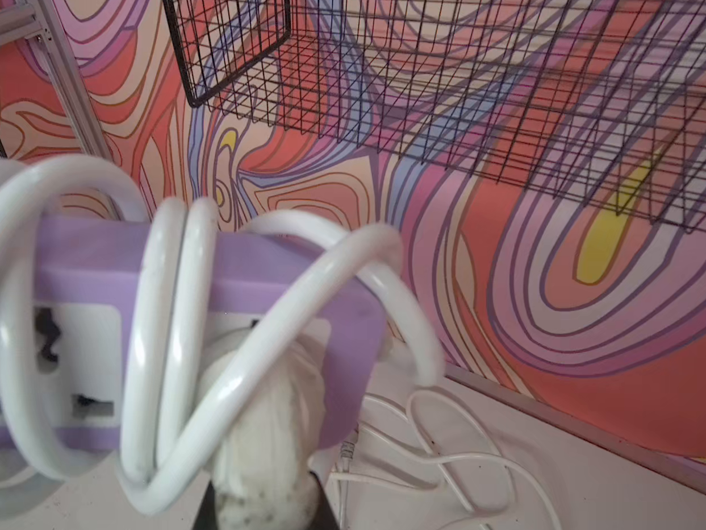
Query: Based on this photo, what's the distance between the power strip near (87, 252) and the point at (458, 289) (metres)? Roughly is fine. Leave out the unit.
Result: 0.50
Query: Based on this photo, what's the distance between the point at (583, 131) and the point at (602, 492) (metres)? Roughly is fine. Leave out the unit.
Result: 0.37
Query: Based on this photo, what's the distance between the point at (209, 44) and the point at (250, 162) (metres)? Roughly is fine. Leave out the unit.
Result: 0.15
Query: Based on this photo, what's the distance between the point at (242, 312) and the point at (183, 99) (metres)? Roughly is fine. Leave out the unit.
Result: 0.54
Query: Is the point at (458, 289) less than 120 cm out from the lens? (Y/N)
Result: Y
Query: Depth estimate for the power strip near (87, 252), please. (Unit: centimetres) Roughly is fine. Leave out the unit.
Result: 7
